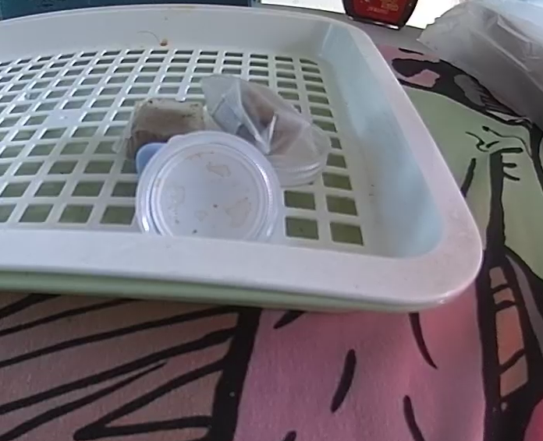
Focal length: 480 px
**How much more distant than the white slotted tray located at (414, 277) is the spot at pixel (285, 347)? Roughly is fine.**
about 2cm

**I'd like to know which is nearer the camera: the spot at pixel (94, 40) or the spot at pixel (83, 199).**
the spot at pixel (83, 199)

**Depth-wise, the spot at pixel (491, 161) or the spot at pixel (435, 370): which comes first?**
the spot at pixel (435, 370)

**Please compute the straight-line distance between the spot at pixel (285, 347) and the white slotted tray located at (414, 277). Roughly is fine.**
about 5cm

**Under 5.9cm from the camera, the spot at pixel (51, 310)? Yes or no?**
no

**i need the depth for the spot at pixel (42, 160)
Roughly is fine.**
about 19cm

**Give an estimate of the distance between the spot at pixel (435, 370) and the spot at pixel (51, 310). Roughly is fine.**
about 12cm

